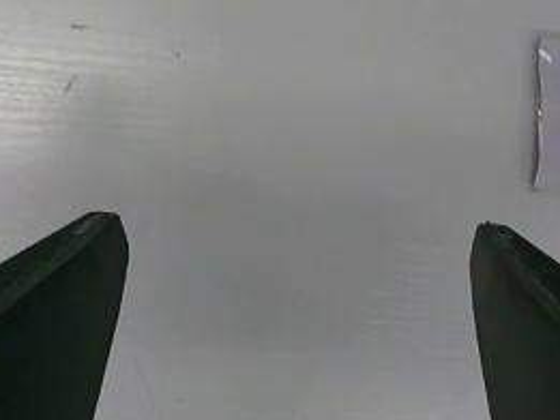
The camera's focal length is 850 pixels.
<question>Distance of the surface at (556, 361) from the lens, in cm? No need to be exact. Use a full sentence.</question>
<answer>The estimated depth of the surface at (556, 361) from the camera is 9 cm.</answer>
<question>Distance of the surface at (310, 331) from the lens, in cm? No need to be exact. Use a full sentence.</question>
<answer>The estimated depth of the surface at (310, 331) from the camera is 41 cm.</answer>
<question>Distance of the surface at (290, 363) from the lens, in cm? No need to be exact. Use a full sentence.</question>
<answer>The estimated depth of the surface at (290, 363) from the camera is 41 cm.</answer>
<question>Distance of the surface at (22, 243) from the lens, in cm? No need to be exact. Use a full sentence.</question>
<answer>The estimated depth of the surface at (22, 243) from the camera is 38 cm.</answer>
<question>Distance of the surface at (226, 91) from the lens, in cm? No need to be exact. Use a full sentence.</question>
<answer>The estimated depth of the surface at (226, 91) from the camera is 39 cm.</answer>
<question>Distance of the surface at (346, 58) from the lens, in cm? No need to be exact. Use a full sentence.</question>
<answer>The estimated depth of the surface at (346, 58) from the camera is 40 cm.</answer>
